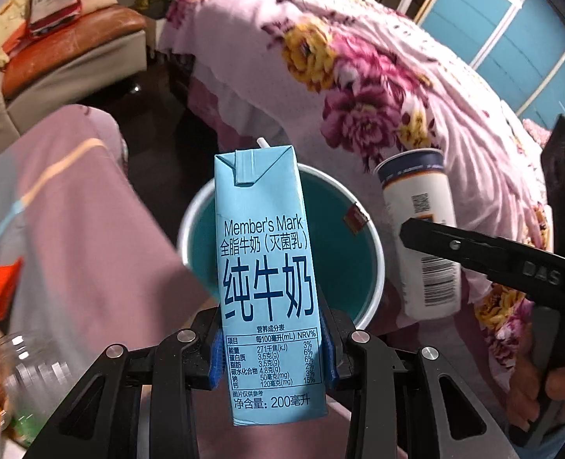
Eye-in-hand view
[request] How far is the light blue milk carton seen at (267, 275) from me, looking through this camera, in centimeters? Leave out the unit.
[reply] 8.9
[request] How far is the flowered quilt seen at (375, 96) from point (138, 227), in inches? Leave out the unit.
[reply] 12.4
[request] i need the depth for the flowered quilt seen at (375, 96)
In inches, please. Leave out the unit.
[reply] 10.7
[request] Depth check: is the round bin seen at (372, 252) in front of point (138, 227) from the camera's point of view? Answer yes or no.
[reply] no
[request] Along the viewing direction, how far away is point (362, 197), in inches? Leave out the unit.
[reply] 14.7
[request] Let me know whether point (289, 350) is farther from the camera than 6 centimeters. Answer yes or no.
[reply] yes
